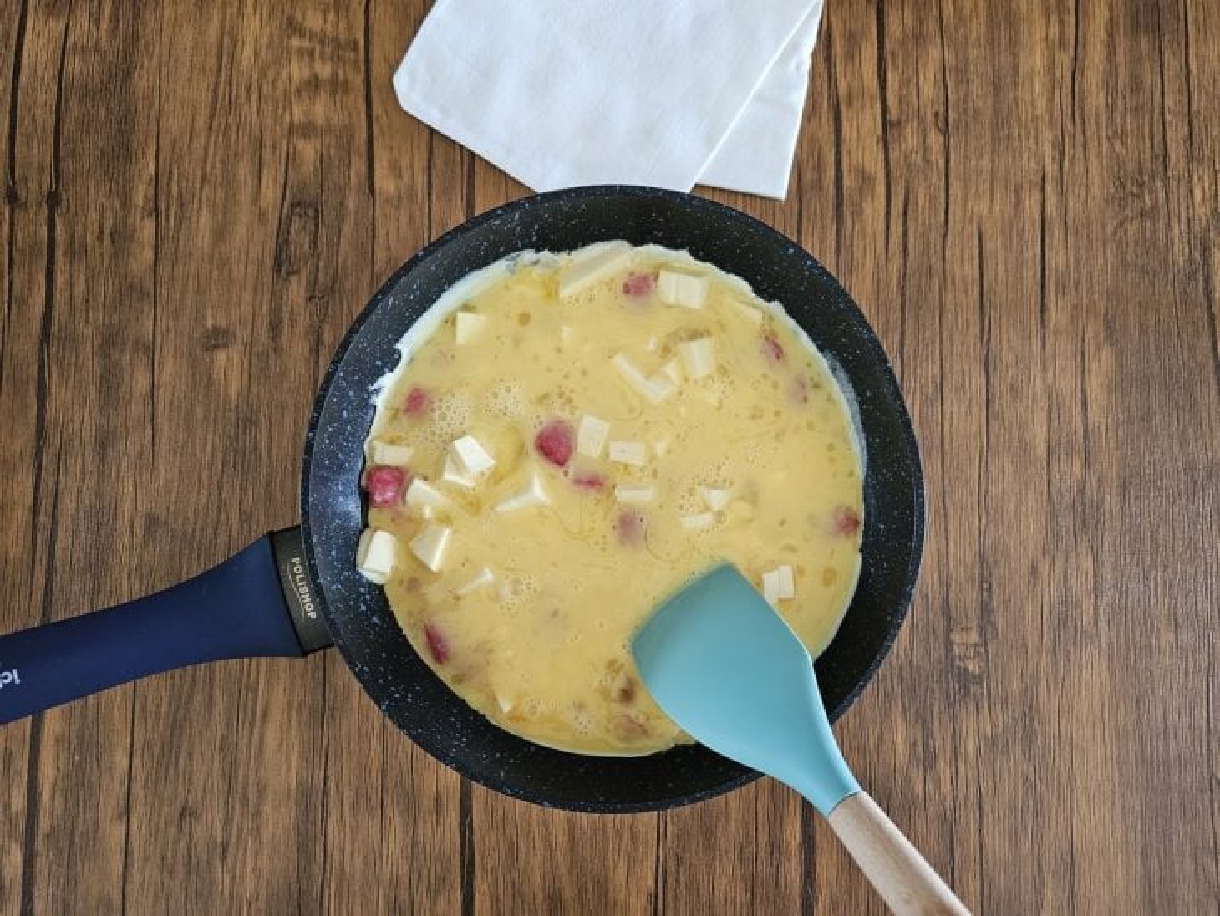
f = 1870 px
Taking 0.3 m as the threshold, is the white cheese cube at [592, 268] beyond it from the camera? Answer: yes
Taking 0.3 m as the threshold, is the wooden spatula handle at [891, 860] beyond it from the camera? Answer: yes
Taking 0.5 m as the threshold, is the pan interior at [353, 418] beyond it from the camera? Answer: yes
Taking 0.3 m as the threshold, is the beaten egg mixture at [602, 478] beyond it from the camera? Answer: yes
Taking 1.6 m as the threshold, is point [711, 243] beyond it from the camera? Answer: no
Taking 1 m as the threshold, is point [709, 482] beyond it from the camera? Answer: no
